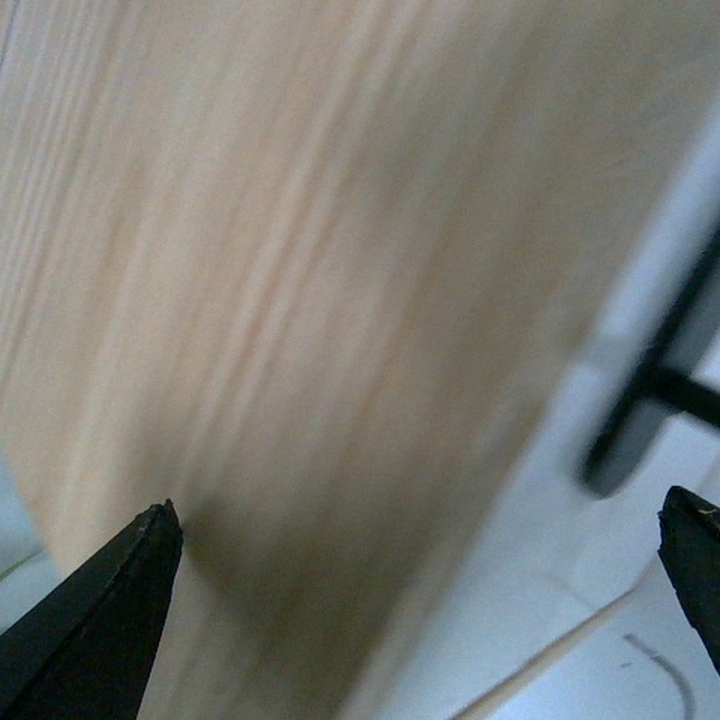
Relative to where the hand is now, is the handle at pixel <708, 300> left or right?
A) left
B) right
B

